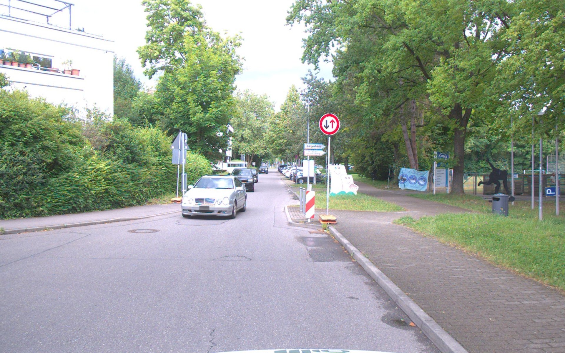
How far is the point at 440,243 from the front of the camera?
9200mm

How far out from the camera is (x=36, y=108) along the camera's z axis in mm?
14021

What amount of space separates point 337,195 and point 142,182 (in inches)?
421

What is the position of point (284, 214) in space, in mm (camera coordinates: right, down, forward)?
(-95, 1396, 17137)

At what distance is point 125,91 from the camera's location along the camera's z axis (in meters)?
39.3

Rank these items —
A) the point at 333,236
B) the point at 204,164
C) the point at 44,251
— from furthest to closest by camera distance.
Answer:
1. the point at 204,164
2. the point at 333,236
3. the point at 44,251

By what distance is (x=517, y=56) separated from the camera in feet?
49.9

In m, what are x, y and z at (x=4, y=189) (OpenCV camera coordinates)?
(-7.46, 0.41, 12.54)

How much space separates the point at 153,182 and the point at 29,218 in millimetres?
7256

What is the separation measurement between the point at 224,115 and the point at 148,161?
1849 cm

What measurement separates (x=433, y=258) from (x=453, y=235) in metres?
2.11

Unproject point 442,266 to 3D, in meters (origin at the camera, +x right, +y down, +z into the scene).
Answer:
(2.31, 1.32, 7.07)

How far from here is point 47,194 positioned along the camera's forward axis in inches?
545

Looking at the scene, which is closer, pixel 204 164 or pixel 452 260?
pixel 452 260

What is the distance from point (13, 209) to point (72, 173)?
96.7 inches

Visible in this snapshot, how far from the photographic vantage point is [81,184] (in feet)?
48.5

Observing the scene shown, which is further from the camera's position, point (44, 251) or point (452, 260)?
point (44, 251)

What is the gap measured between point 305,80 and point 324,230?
64.3 feet

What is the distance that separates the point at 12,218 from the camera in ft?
41.9

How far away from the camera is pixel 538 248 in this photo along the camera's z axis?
744 cm

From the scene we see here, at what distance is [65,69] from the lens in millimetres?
25182

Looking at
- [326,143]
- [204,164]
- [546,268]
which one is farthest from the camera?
[326,143]

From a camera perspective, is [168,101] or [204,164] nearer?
[204,164]
